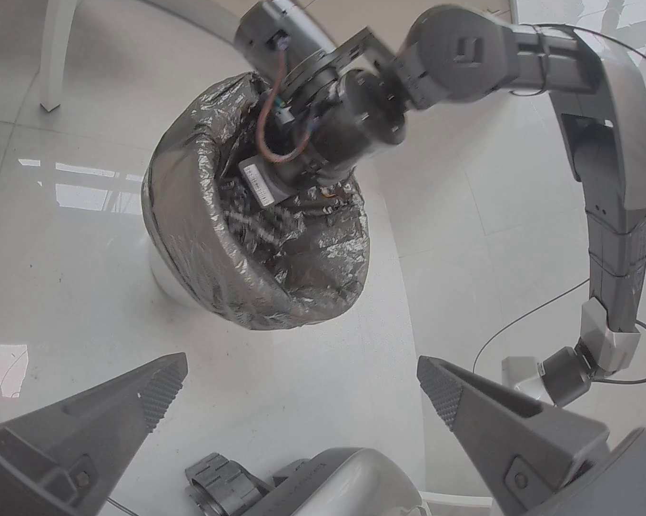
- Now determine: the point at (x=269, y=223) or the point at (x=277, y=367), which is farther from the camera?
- The point at (x=277, y=367)
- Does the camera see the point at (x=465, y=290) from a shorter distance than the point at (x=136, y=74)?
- No
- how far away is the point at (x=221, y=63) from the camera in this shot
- 0.502 metres
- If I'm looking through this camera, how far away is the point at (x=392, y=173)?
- 1.148 metres
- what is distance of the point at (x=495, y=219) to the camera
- 0.886 metres
